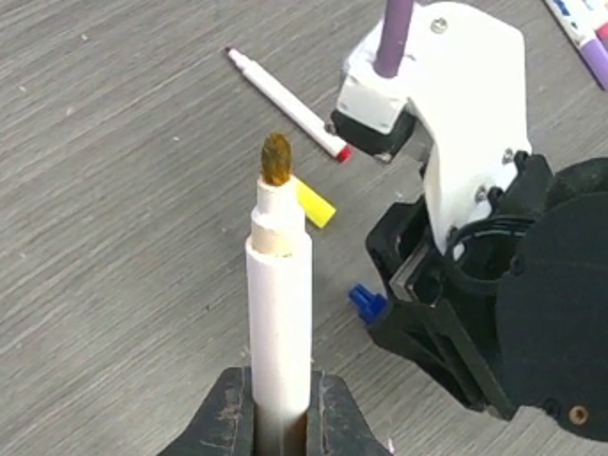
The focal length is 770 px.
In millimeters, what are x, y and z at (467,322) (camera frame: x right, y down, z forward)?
(57, 33, 268)

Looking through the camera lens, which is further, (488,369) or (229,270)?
(229,270)

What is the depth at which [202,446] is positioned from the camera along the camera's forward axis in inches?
3.90

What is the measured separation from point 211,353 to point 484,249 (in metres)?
0.152

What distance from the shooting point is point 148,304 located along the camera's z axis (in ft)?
1.188

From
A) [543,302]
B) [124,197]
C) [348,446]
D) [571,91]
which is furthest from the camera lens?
[571,91]

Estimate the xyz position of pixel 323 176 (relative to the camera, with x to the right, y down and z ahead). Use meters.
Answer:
(0.010, -0.026, 0.409)

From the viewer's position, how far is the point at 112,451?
336 mm

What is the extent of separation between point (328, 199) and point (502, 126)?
5.78 inches

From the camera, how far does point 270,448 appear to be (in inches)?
4.80

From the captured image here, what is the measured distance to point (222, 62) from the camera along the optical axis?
415 millimetres

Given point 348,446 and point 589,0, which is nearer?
point 348,446

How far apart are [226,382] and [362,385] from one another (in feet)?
0.839

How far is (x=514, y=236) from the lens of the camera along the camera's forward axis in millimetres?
269

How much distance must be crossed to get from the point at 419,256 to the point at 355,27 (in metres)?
0.215

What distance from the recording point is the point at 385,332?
0.350 m

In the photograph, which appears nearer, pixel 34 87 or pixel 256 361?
pixel 256 361

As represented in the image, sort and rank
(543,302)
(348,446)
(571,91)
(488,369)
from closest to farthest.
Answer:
(348,446)
(543,302)
(488,369)
(571,91)

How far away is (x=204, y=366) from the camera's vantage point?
0.360 m

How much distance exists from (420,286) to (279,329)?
0.157 meters

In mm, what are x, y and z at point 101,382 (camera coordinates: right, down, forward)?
(-93, 71, 345)

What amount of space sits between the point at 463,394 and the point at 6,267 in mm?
215

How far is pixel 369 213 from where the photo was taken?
41.0 cm
